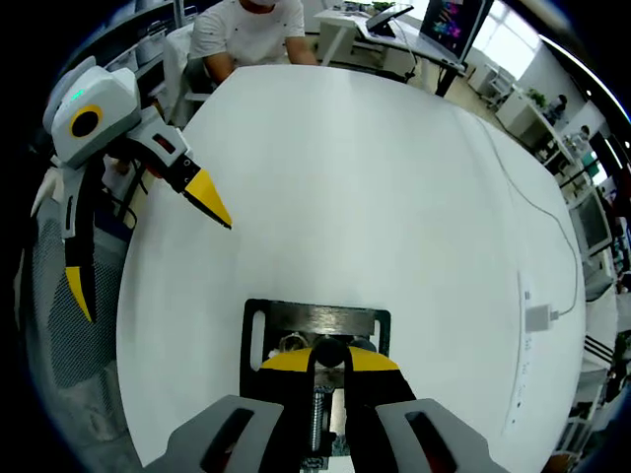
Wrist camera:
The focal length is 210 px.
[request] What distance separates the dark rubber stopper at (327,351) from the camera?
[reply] About 4.5 inches
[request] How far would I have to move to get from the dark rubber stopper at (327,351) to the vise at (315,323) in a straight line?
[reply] About 1.2 inches
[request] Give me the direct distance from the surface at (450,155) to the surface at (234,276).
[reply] About 14.6 inches
